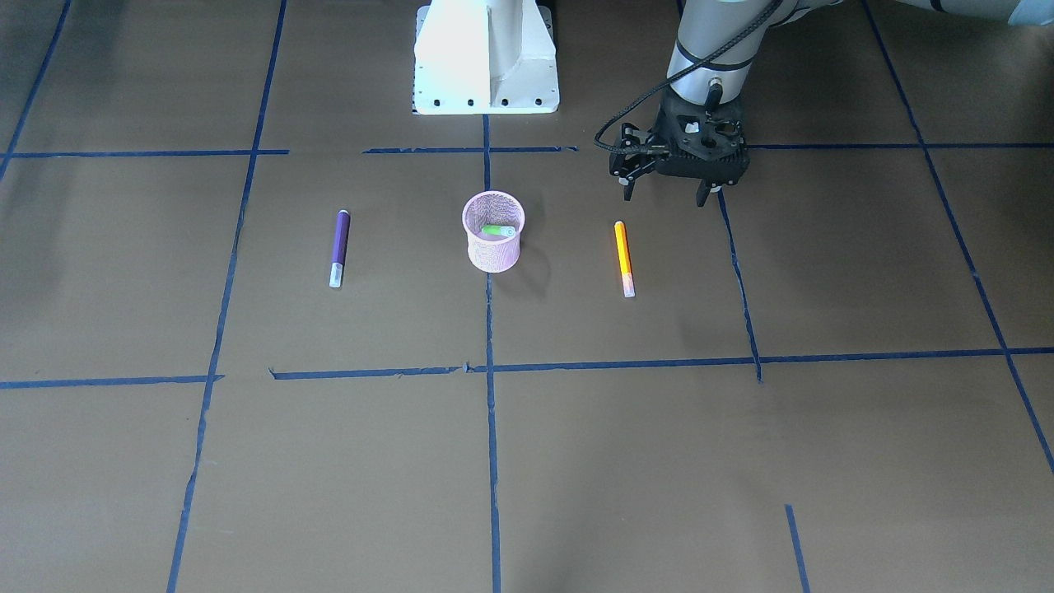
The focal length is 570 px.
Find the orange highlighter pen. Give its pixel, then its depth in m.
(624, 254), 0.916 m
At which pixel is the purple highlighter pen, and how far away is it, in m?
(342, 221), 0.918 m
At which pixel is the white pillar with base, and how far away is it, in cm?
(472, 57), 100.9 cm
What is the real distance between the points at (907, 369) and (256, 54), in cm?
123.8
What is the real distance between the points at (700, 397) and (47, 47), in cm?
129.9
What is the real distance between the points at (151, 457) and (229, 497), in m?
0.123
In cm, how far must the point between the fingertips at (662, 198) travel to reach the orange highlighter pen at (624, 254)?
20.2
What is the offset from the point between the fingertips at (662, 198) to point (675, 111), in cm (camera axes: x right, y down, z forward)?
-2.5, -5.6, -16.4
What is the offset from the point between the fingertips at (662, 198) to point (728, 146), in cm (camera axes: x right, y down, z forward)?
1.8, -1.6, -18.7
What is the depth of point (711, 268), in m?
0.921
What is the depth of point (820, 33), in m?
1.149
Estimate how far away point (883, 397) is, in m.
0.844
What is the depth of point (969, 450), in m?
0.815
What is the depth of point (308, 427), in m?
0.790
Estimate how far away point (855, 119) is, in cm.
106.7
